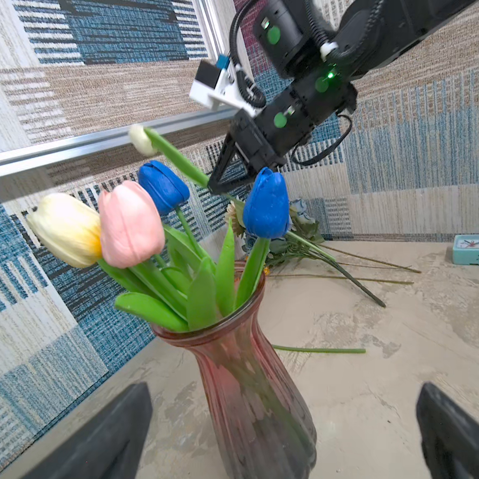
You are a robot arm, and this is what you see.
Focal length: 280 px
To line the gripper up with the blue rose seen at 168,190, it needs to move 9 cm left.
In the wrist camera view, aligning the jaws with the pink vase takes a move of 1 cm left and 17 cm down.
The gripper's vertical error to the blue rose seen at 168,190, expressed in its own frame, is 2 cm up.
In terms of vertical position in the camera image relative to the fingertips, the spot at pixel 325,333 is further up.
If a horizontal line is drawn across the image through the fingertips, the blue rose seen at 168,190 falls above it.
